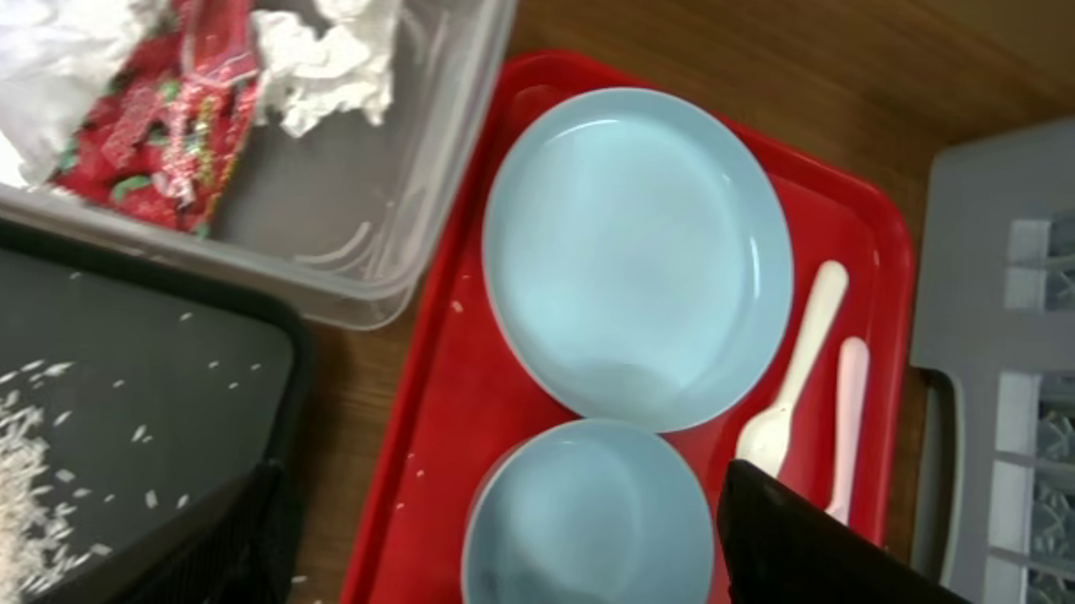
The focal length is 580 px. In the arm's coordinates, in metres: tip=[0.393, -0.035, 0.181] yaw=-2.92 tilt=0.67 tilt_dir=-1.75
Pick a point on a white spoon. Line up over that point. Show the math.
White spoon: at (763, 442)
Spot straight below the gripper: (396, 416)
Gap right in the picture ≈ 0.204 m
Gap up in the picture ≈ -0.017 m
Picture right, in the arm's axes = (cos(yaw), sin(yaw)) = (cos(-2.92), sin(-2.92)) = (-0.976, -0.220)
Picture up, in the arm's axes = (-sin(yaw), cos(yaw)) = (0.220, -0.976)
Move = gap right × picture right + gap up × picture up = 0.204 × (-0.976, -0.220) + (-0.017) × (0.220, -0.976) = (-0.203, -0.028) m
New position = tip + move = (0.393, -0.035) + (-0.203, -0.028) = (0.190, -0.063) m
Distance to move = √((-0.203)² + (-0.028)²) = 0.205 m
Lined up to begin with (within 0.02 m)? 0.205 ≥ 0.02, so no
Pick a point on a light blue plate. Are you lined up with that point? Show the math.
Light blue plate: at (638, 256)
Spot straight below the gripper: (396, 416)
Gap right in the picture ≈ 0.131 m
Gap up in the picture ≈ 0.085 m
Picture right, in the arm's axes = (cos(yaw), sin(yaw)) = (cos(-2.92), sin(-2.92)) = (-0.976, -0.220)
Picture up, in the arm's axes = (-sin(yaw), cos(yaw)) = (0.220, -0.976)
Move = gap right × picture right + gap up × picture up = 0.131 × (-0.976, -0.220) + 0.085 × (0.220, -0.976) = (-0.109, -0.112) m
New position = tip + move = (0.393, -0.035) + (-0.109, -0.112) = (0.284, -0.147) m
Distance to move = √((-0.109)² + (-0.112)²) = 0.156 m
Lined up (within 0.02 m)? 0.156 ≥ 0.02, so no
